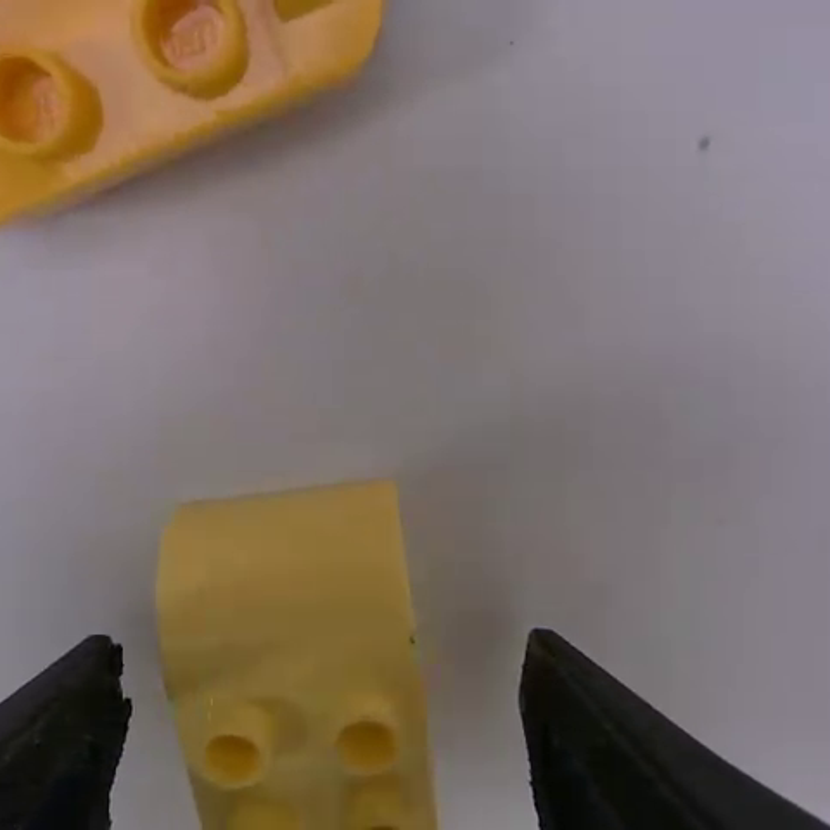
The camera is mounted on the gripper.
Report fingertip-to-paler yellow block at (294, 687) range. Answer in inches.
0.8in
